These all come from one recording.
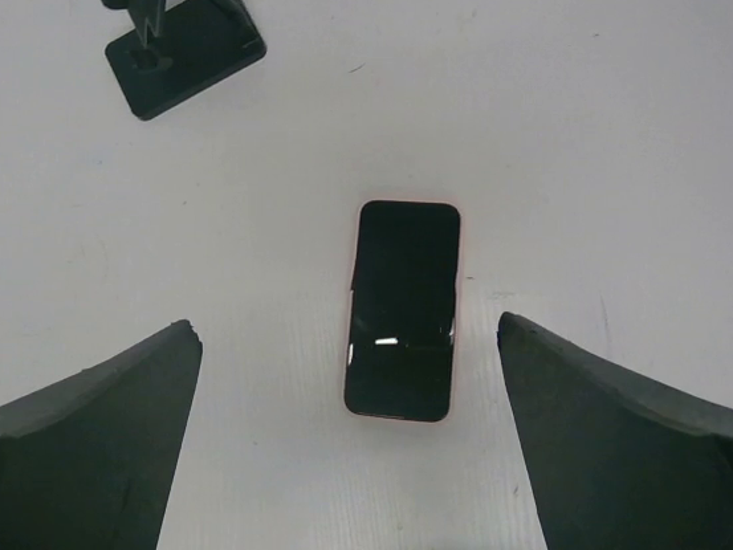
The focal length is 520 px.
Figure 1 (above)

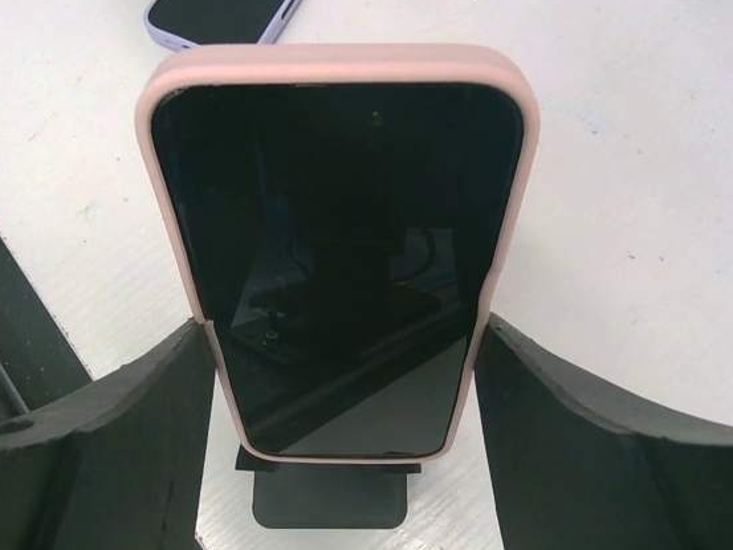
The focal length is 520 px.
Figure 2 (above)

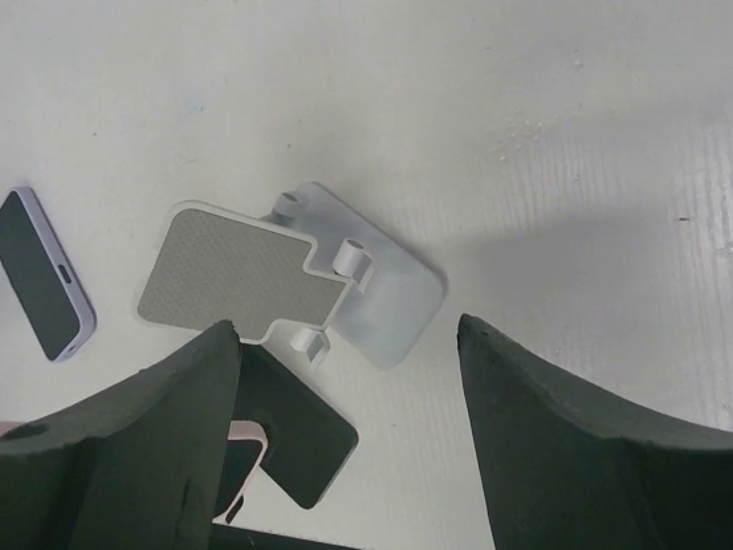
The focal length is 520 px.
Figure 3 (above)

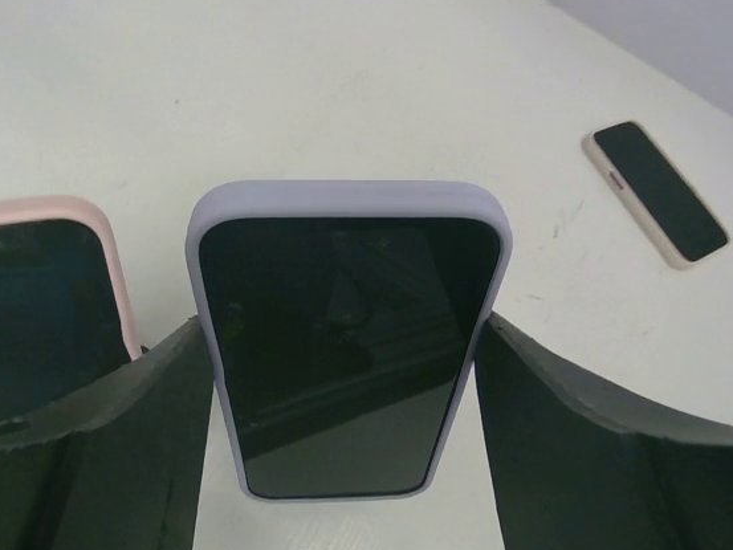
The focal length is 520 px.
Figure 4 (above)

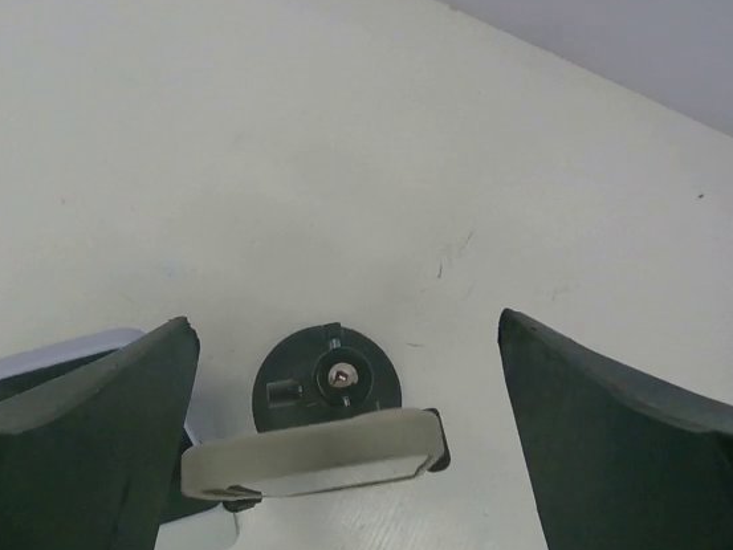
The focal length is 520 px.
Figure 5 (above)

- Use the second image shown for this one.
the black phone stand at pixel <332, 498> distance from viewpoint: 23.2 cm.
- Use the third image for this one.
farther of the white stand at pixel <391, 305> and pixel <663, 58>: The white stand at pixel <391, 305>.
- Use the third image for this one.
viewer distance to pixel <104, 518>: 6.8 cm.
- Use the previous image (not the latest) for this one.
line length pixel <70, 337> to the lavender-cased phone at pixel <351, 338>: 10.5 cm.
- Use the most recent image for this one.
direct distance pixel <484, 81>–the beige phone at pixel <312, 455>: 48.0 cm.
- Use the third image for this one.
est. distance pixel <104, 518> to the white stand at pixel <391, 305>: 23.1 cm.
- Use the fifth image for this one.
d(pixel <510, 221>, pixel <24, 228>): 41.4 cm.
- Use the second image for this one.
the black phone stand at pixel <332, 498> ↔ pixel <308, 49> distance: 19.9 cm.
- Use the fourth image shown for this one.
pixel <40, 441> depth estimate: 6.5 cm.
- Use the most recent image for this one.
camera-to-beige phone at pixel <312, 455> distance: 12.6 cm.
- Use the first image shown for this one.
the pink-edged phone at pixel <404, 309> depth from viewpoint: 34.1 cm.
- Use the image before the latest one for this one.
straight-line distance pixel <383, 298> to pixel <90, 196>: 29.6 cm.
